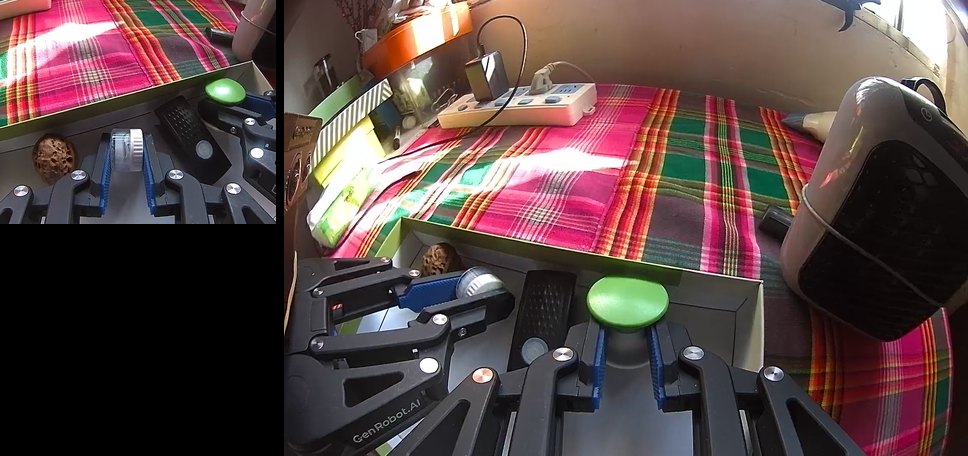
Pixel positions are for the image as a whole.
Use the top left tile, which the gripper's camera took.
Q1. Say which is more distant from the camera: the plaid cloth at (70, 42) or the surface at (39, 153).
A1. plaid cloth at (70, 42)

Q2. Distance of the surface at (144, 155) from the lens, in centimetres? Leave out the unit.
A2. 10.0

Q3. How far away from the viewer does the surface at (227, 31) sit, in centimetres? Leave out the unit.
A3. 22.2

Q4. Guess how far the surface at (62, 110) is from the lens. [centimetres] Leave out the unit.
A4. 13.7

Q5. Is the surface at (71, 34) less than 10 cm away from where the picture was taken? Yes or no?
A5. no

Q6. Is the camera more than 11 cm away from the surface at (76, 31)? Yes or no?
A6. yes

